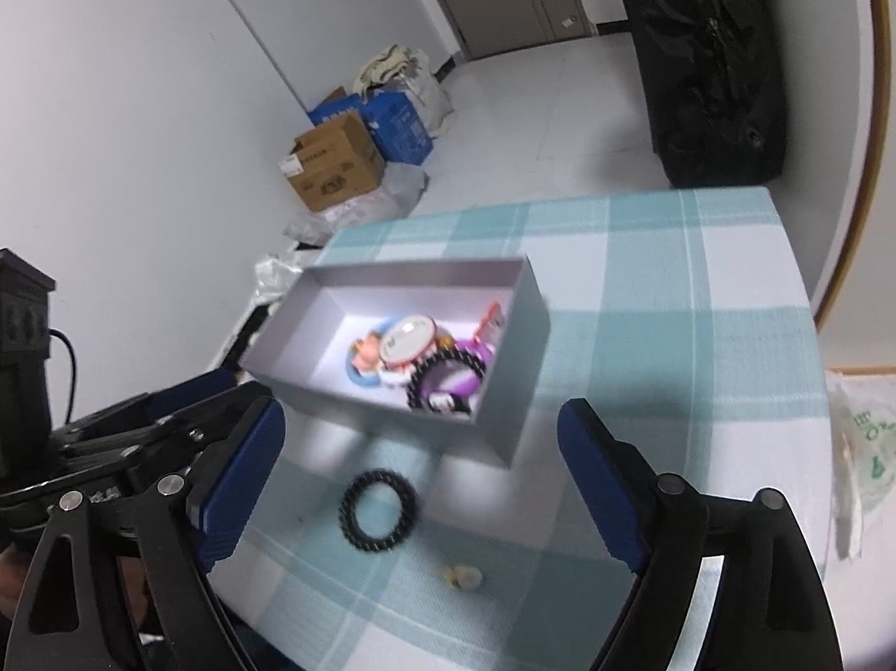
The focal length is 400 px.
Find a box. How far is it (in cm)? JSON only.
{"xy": [333, 163], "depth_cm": 113.5}
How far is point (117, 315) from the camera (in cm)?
79.7
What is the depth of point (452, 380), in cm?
22.4
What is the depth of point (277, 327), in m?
0.282
